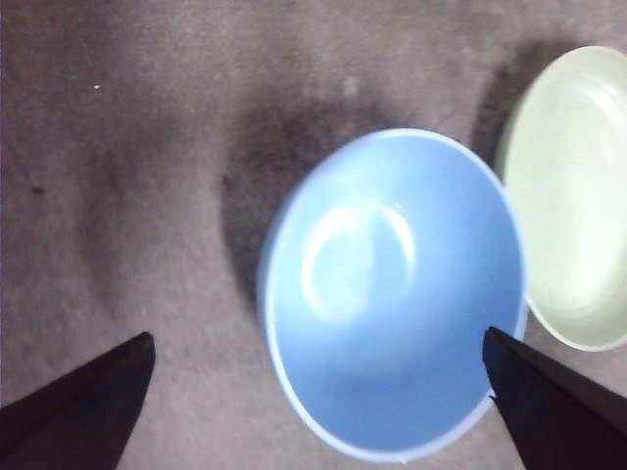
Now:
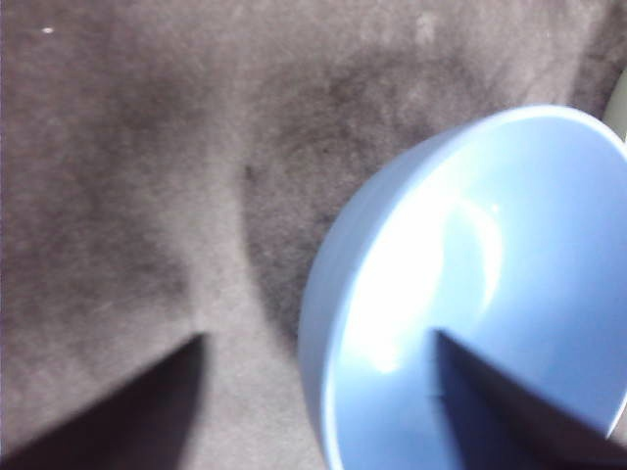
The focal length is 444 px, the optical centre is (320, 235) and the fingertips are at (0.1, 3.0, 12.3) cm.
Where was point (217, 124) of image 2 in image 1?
[203, 148]
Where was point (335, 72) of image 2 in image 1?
[285, 116]
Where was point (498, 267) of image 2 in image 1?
[415, 257]
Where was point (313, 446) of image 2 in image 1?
[276, 398]
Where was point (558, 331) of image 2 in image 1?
[459, 302]
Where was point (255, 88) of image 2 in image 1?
[229, 124]
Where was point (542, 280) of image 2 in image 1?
[446, 264]
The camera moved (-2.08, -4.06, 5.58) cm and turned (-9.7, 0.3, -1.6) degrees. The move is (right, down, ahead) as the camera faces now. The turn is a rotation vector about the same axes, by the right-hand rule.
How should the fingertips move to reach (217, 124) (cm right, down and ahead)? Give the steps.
Match in image 1: (203, 148)
Lens distortion: small
With the camera's turn undone = (203, 148) rotated by (9.7, -0.3, 1.6) degrees = (198, 63)
Disparity in y = 63 − 124 = -61 px
Pixels from centre = 63 − 235 = -172 px
Depth = (focal length × move down − pixels from centre × move ahead) / disparity = (444 × (-4.06) − (-172) × 5.58) / (-61) = (-1802.64 − (-959.76)) / (-61) = -842.88 / (-61) = 13.8 cm
Right of the camera = (x − centre x) × depth / focal length = (217 − 320) × 13.8 / 444 = -3.2 cm
Down from the camera = (y − centre y) × depth / focal length = (124 − 235) × 13.8 / 444 = -3.5 cm
Offset = (right, down, depth) − fingertips = (-3.2, -3.5, 13.8) − (0.1, 3.0, 12.3) = (-3.3, -6.5, 1.5) cm
Would closing now pinch that exact spot? no
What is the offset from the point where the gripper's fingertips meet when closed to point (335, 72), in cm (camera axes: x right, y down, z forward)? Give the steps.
Match in image 1: (285, 116)
Lens distortion: small
With the camera's turn undone = (285, 116) rotated by (9.7, -0.3, 1.6) degrees = (285, 30)
Disparity in x = 285 − 335 = -50 px
Pixels from centre = 285 − 320 = -35 px
Depth = (focal length × move right − pixels from centre × move ahead) / disparity = (444 × (-2.08) − (-35) × 5.58) / (-50) = (-923.52 − (-195.3)) / (-50) = -728.22 / (-50) = 14.6 cm
Right of the camera = (x − centre x) × depth / focal length = (335 − 320) × 14.6 / 444 = 0.5 cm
Down from the camera = (y − centre y) × depth / focal length = (72 − 235) × 14.6 / 444 = -5.4 cm
Offset = (right, down, depth) − fingertips = (0.5, -5.4, 14.6) − (0.1, 3.0, 12.3) = (0.4, -8.4, 2.3) cm
Would closing now pinch that exact spot? no
